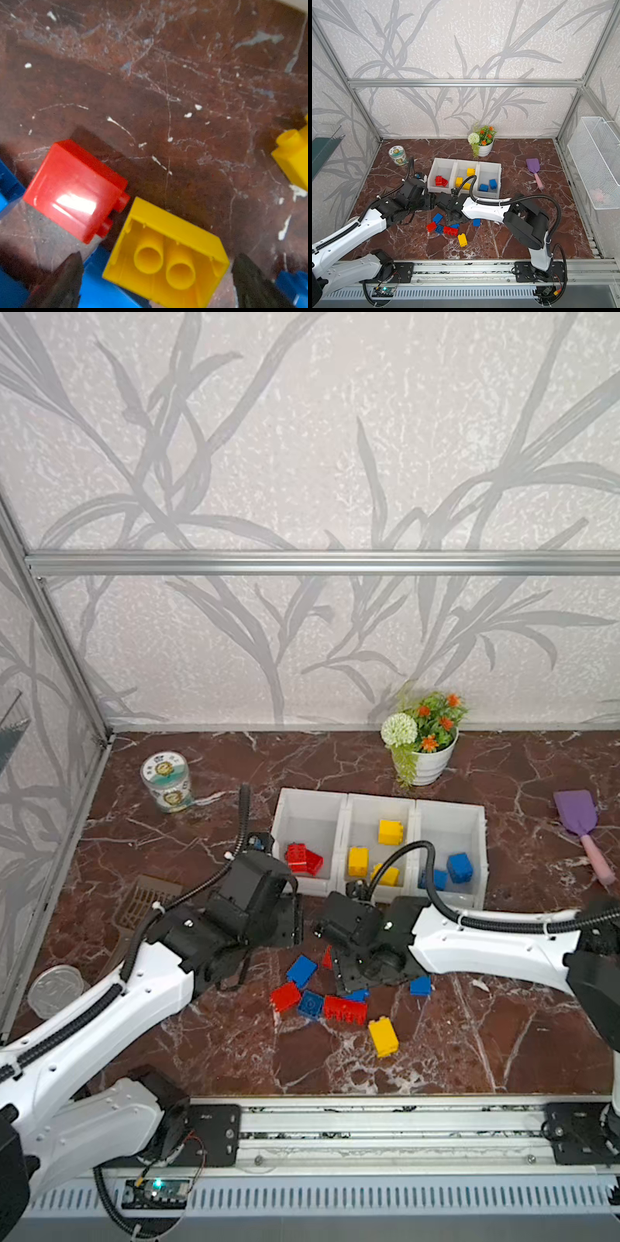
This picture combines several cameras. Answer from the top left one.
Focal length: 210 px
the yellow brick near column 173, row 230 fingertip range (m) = 0.017
